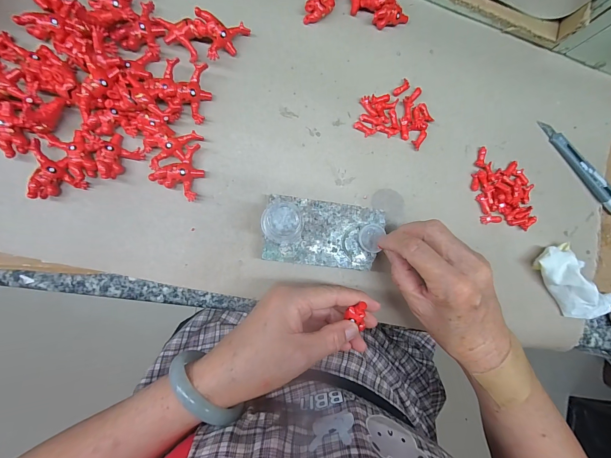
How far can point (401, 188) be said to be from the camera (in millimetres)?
303

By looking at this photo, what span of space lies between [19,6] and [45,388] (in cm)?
135.8

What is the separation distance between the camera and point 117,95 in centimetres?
24.5

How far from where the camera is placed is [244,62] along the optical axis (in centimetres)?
28.8

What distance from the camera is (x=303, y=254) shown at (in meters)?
0.269

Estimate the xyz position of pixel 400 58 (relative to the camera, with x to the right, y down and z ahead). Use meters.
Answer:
(0.103, -0.183, 0.310)

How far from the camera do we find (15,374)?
3.472 feet

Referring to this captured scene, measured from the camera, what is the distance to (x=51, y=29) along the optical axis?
0.262 m

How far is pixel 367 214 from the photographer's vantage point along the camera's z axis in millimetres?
278

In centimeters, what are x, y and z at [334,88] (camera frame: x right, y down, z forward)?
(3.0, -14.3, 29.8)

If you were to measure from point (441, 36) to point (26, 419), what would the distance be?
1.624 metres

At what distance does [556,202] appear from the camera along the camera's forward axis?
1.067 feet

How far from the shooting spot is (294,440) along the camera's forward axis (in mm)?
208

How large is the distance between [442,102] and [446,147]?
1.87 inches

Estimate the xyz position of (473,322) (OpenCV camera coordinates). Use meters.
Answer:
(0.127, 0.070, 0.213)

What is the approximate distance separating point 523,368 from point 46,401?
1537mm

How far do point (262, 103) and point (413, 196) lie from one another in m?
0.179

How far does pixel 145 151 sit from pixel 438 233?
0.857 ft

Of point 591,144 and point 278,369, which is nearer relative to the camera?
point 278,369

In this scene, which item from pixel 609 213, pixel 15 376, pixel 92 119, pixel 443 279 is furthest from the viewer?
pixel 15 376

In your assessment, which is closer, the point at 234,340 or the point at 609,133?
the point at 234,340

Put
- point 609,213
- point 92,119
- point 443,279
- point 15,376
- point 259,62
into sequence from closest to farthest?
1. point 443,279
2. point 92,119
3. point 259,62
4. point 609,213
5. point 15,376

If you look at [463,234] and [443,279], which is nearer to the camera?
[443,279]
